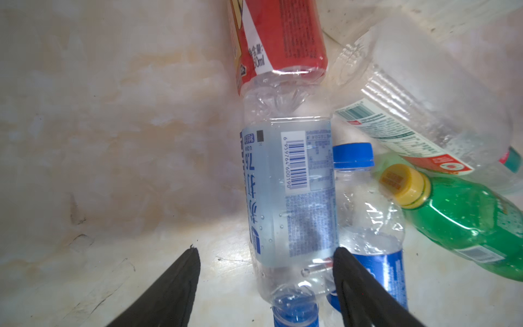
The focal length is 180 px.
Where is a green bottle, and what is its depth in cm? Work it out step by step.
Position in the image: (467, 218)
Edges: (442, 246), (475, 183)
Size in the image = √((475 - 442)² + (246 - 183)²) = 71 px
Physical size ≈ 5.3 cm
Depth = focal length · physical size / size in the image = 180 · 5.3 / 71 = 13.4 cm
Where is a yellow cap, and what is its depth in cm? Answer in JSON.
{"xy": [406, 182], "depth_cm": 13.7}
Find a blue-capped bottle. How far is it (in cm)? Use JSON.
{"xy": [371, 230], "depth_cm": 12.0}
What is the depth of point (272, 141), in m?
0.098
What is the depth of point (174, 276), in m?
0.080
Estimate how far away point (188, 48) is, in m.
0.140
